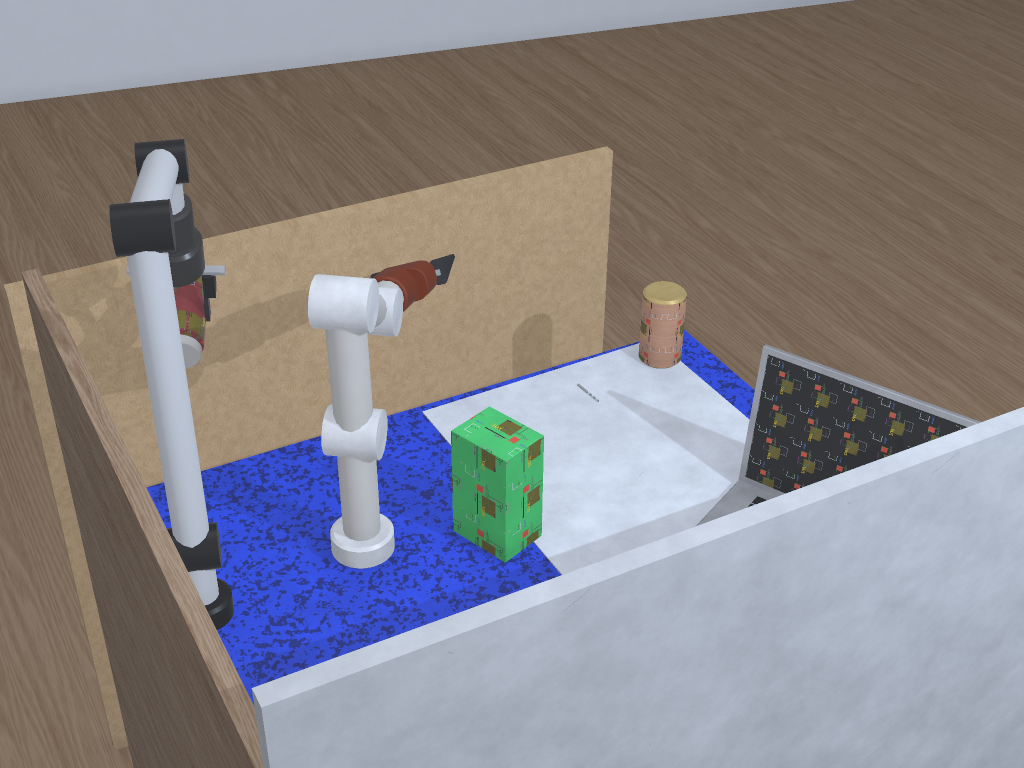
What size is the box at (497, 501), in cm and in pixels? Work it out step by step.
Actual size: about 18.8 cm
Edges: (497, 411), (497, 557)
Size in the image = 557 - 411 = 146 px
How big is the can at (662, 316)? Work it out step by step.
Actual size: about 13.4 cm
Edges: (658, 368), (666, 281)
Size in the image = sqrt((666 - 658)^2 + (368 - 281)^2) = 87 px
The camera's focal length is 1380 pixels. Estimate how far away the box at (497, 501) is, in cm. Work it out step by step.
Distance = focal length * actual size / size in the image = 1380 * 18.8 / 146 = 177.7 cm
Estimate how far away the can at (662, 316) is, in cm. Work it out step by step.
Distance = focal length * actual size / size in the image = 1380 * 13.4 / 87 = 212.6 cm
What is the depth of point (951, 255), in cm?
395.3
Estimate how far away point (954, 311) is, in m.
3.704
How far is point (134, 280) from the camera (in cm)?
142.9
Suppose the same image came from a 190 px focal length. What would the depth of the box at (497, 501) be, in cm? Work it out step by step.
Distance = focal length * actual size / size in the image = 190 * 18.8 / 146 = 24.5 cm
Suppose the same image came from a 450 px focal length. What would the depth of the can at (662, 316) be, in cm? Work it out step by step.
Distance = focal length * actual size / size in the image = 450 * 13.4 / 87 = 69.3 cm
